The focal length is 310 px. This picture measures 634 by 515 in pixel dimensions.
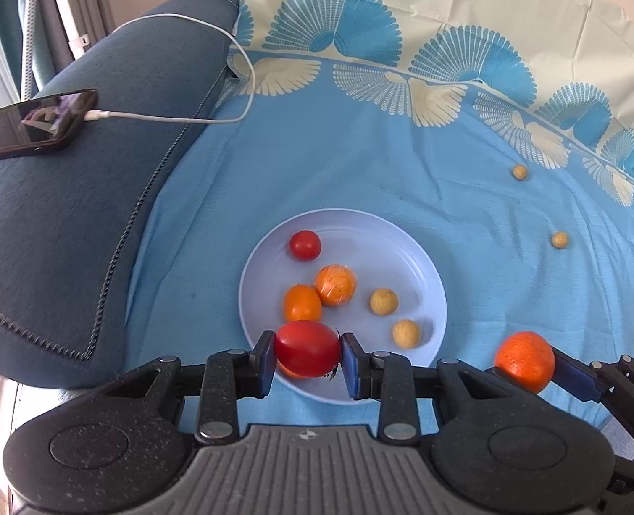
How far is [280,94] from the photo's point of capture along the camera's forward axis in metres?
0.475

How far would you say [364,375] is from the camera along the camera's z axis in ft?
0.324

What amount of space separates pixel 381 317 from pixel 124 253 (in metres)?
0.265

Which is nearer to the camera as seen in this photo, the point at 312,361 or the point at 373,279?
the point at 312,361

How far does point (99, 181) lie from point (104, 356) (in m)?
0.156

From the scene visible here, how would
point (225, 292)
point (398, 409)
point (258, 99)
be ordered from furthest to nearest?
point (258, 99), point (225, 292), point (398, 409)

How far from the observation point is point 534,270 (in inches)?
13.68

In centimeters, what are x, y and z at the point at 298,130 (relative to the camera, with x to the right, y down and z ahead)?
(-2.6, -18.4, 42.7)

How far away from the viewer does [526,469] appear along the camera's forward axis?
4.0 centimetres

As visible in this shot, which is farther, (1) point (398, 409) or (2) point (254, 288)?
(2) point (254, 288)

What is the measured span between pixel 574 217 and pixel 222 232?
56.7 centimetres

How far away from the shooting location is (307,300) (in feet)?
0.880

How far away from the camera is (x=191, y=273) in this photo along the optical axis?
0.300m

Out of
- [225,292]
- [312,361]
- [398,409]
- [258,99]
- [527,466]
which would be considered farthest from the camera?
[258,99]

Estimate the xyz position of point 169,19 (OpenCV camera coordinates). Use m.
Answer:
(-0.218, -0.360, 0.329)

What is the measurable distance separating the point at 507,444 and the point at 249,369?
8.1 cm

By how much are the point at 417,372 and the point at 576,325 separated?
387 mm

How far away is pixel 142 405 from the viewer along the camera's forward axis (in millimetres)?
62

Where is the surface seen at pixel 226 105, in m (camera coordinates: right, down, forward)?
(-0.143, -0.243, 0.442)

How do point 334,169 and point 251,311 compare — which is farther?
point 334,169

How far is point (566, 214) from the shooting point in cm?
41.1

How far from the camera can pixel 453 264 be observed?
1.116ft

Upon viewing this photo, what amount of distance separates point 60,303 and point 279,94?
448 mm
